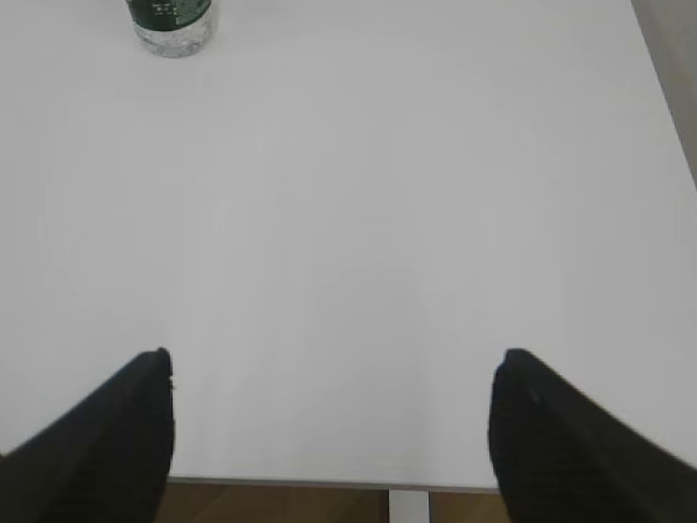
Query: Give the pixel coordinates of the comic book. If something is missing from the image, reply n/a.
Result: n/a
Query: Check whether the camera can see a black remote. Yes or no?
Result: No.
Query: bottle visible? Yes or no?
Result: Yes.
